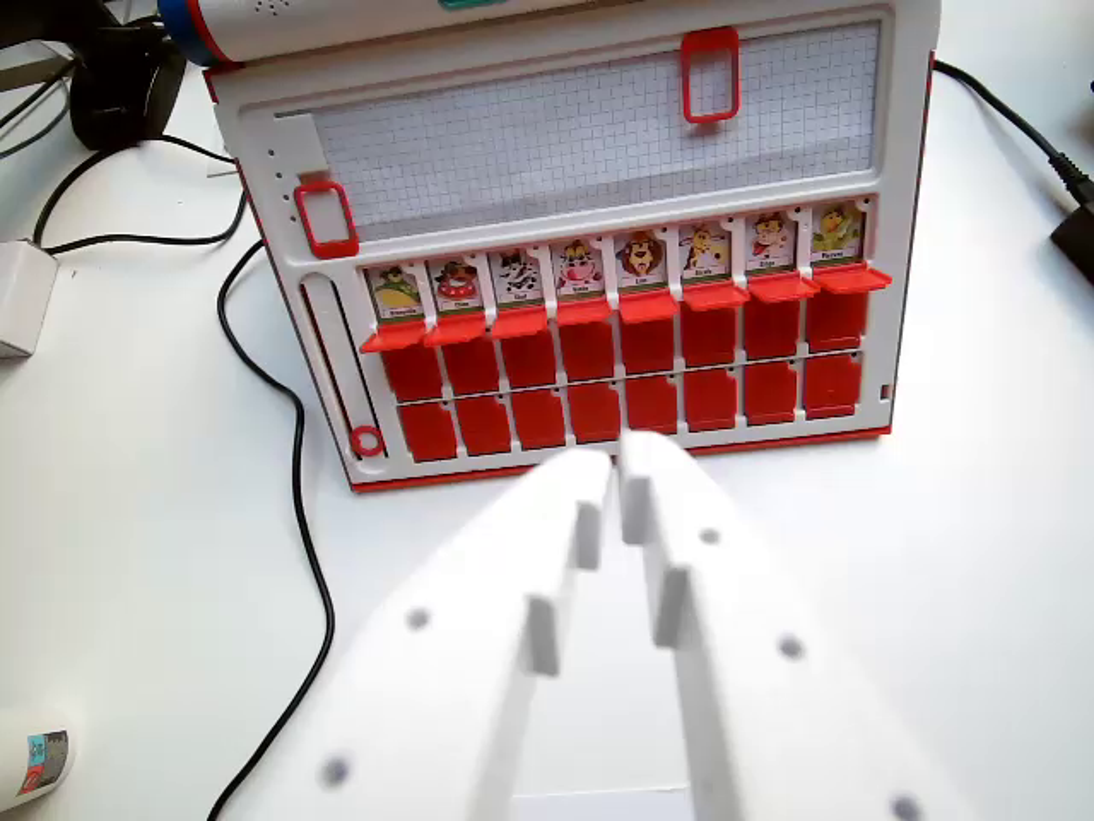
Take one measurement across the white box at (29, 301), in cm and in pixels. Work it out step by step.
True span ≈ 8.4 cm
Edges: (29, 243), (29, 356)
Span in pixels = 356 - 243 = 113 px
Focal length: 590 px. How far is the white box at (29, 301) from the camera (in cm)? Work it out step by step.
Distance from the camera = focal length · true span / span in pixels = 590 · 8.4 / 113 = 43.9 cm
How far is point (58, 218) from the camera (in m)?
0.474
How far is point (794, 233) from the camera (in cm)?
28.4
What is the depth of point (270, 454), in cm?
36.5
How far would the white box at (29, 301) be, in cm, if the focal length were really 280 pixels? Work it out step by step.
Distance from the camera = focal length · true span / span in pixels = 280 · 8.4 / 113 = 20.8 cm
